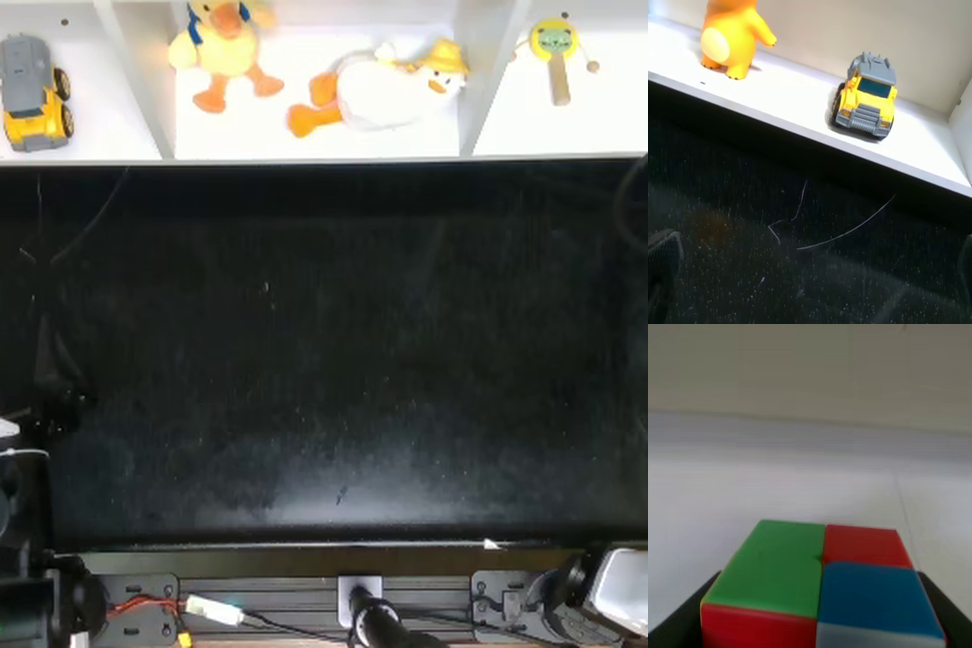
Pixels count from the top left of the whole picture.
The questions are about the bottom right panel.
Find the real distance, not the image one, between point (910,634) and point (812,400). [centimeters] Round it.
around 26 cm

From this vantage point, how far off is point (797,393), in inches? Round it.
around 11 in

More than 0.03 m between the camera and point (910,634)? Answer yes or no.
yes

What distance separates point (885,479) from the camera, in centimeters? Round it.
around 27 cm

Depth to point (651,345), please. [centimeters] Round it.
around 24 cm

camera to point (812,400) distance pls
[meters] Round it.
around 0.29 m

